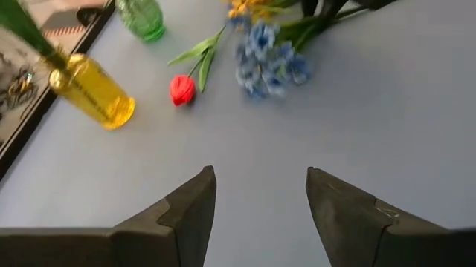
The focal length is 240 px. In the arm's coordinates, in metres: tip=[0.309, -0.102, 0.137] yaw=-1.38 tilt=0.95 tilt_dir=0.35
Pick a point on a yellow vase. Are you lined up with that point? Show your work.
Yellow vase: pixel (83, 84)
Going straight down, the gripper lands at: (286, 237)
Error right in the image ≈ -0.230 m
Error up in the image ≈ 0.179 m
Image right, in the arm's axes = (cos(yaw), sin(yaw)) = (cos(-1.38), sin(-1.38)) = (0.190, -0.982)
Image up, in the arm's axes = (-sin(yaw), cos(yaw)) = (0.982, 0.190)
Move = error right × image right + error up × image up = -0.230 × (0.190, -0.982) + 0.179 × (0.982, 0.190) = (0.132, 0.260) m
Goal = tip + move = (0.309, -0.102) + (0.132, 0.260) = (0.441, 0.158) m
Distance to move = √(0.132² + 0.260²) = 0.292 m
Lined up (within 0.02 m)? 0.292 ≥ 0.02, so no
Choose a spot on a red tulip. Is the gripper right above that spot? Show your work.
Red tulip: pixel (182, 84)
Going straight down, the gripper lands at: (286, 237)
Error right in the image ≈ -0.117 m
Error up in the image ≈ 0.199 m
Image right, in the arm's axes = (cos(yaw), sin(yaw)) = (cos(-1.38), sin(-1.38)) = (0.190, -0.982)
Image up, in the arm's axes = (-sin(yaw), cos(yaw)) = (0.982, 0.190)
Move = error right × image right + error up × image up = -0.117 × (0.190, -0.982) + 0.199 × (0.982, 0.190) = (0.173, 0.153) m
Goal = tip + move = (0.309, -0.102) + (0.173, 0.153) = (0.482, 0.051) m
Distance to move = √(0.173² + 0.153²) = 0.231 m
Lined up (within 0.02 m)? 0.231 ≥ 0.02, so no
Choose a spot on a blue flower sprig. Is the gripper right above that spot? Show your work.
Blue flower sprig: pixel (271, 66)
Going straight down, the gripper lands at: (286, 237)
Error right in the image ≈ 0.006 m (measured parallel to the ground, though from here the point appears left of the landing spot)
Error up in the image ≈ 0.199 m
Image right, in the arm's axes = (cos(yaw), sin(yaw)) = (cos(-1.38), sin(-1.38)) = (0.190, -0.982)
Image up, in the arm's axes = (-sin(yaw), cos(yaw)) = (0.982, 0.190)
Move = error right × image right + error up × image up = 0.006 × (0.190, -0.982) + 0.199 × (0.982, 0.190) = (0.197, 0.032) m
Goal = tip + move = (0.309, -0.102) + (0.197, 0.032) = (0.506, -0.070) m
Distance to move = √(0.197² + 0.032²) = 0.200 m
Lined up (within 0.02 m)? 0.200 ≥ 0.02, so no
